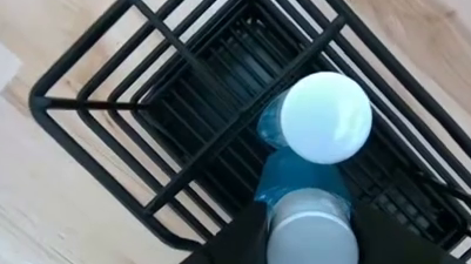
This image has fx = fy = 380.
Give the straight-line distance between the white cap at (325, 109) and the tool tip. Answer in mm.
34 millimeters.

